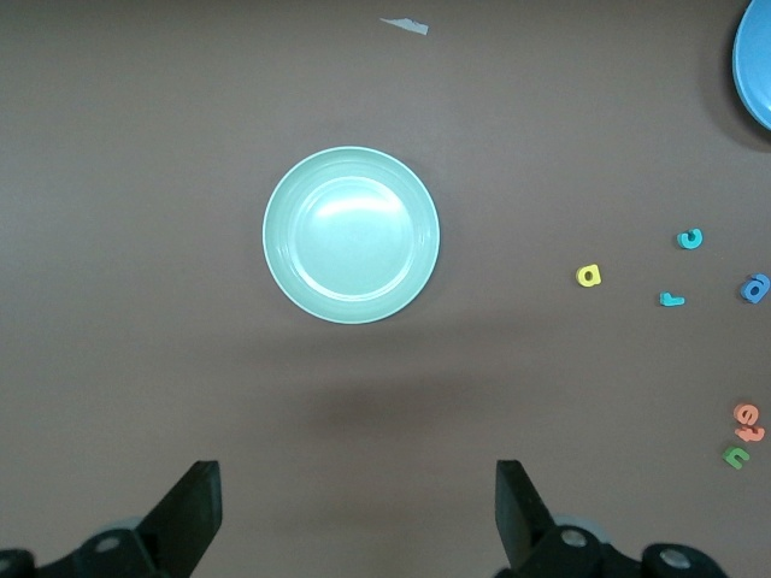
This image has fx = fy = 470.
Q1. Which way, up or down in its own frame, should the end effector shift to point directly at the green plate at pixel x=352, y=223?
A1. up

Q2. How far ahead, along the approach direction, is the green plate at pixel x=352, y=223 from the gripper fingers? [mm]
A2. 386 millimetres

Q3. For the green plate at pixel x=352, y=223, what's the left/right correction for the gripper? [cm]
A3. left by 3.3 centimetres

